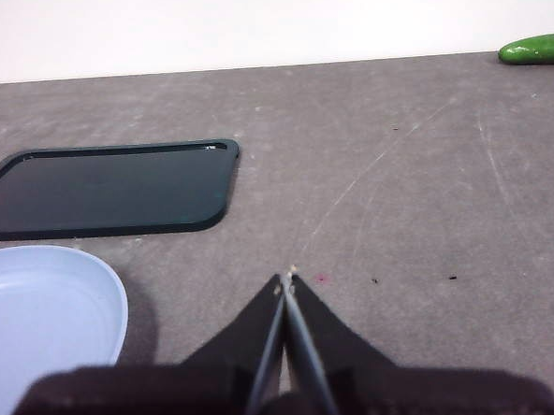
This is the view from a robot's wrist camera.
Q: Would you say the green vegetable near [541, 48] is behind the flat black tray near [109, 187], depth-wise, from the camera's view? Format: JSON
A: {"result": true}
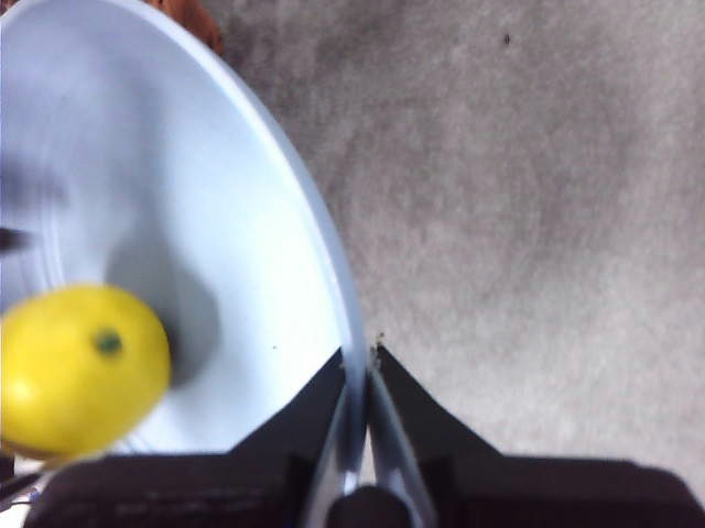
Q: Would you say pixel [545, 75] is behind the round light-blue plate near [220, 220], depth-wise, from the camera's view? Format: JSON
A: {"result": true}
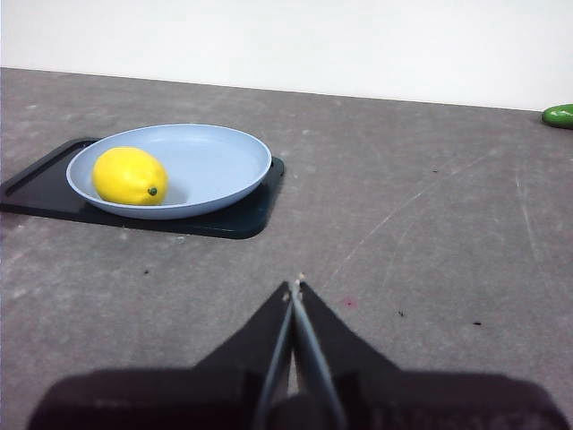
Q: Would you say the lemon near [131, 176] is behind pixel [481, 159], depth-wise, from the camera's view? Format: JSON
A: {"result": false}
